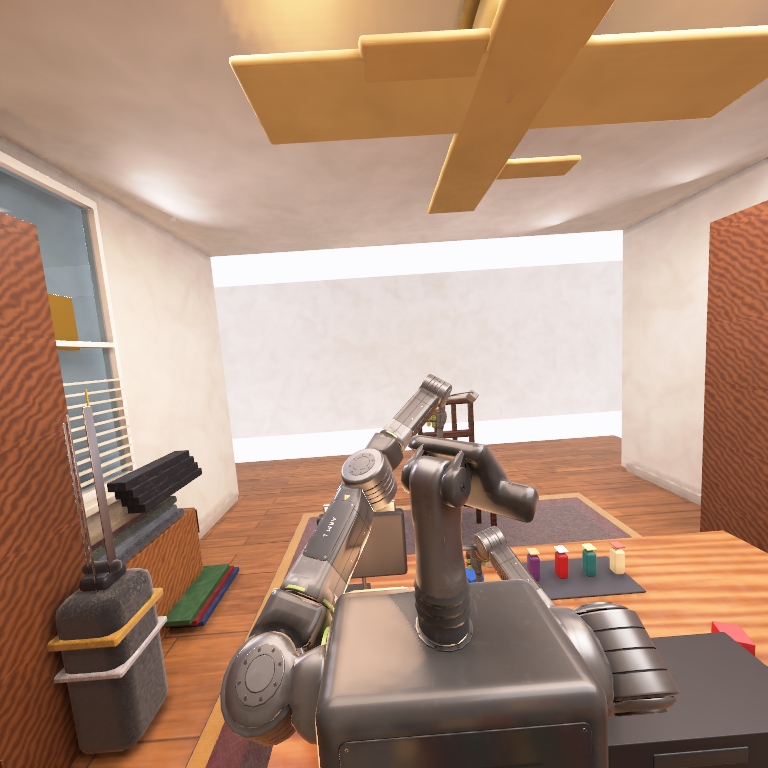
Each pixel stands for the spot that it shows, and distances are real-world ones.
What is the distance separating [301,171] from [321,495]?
3.167 meters

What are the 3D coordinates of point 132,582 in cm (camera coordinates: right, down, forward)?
(-111.3, 87.8, 138.0)

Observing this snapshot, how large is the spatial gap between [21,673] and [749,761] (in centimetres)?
211.2

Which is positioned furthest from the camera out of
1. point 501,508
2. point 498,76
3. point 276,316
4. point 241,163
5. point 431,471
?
point 276,316

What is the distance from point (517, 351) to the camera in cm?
666.7

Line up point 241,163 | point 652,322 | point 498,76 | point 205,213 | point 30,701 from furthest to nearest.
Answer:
1. point 652,322
2. point 205,213
3. point 241,163
4. point 30,701
5. point 498,76

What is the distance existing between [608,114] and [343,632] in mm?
1926

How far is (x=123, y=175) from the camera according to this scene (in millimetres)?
1982

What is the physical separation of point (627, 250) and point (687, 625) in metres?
4.001

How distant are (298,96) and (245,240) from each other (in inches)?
94.99

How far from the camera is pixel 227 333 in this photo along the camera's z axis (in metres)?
6.513

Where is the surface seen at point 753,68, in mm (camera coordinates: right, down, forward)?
(1301, -1111, 1098)

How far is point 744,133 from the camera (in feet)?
6.541

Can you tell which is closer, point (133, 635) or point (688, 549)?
point (688, 549)

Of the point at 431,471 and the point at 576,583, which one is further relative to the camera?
the point at 576,583

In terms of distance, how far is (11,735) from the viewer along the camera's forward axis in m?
1.107

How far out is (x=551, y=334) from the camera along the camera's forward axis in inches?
261.66

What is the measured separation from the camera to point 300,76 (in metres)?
1.007

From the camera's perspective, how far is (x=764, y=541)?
182.3cm

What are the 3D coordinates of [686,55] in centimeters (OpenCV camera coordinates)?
(99.7, -108.3, 102.8)

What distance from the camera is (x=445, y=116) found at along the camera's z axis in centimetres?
122.4

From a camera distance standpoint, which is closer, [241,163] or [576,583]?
[576,583]

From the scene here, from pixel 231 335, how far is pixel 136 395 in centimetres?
450.2
